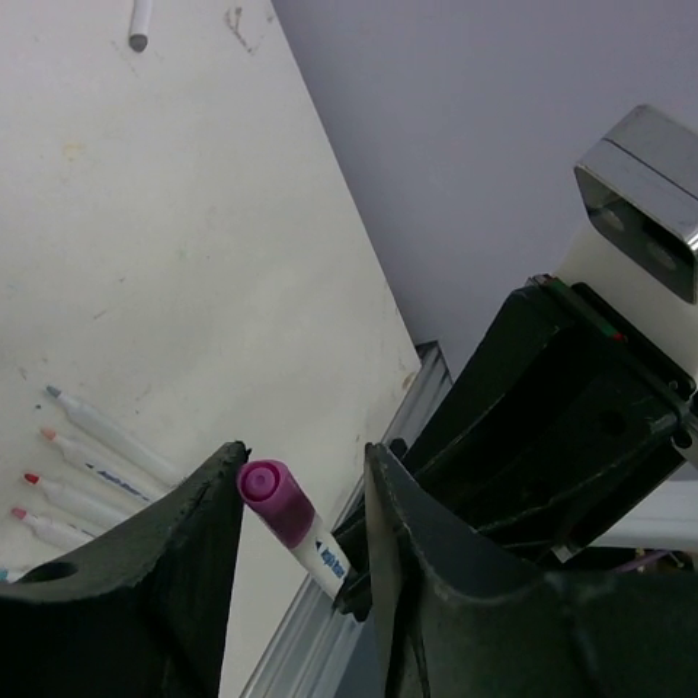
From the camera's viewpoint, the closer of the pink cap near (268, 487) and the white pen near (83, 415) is the pink cap.
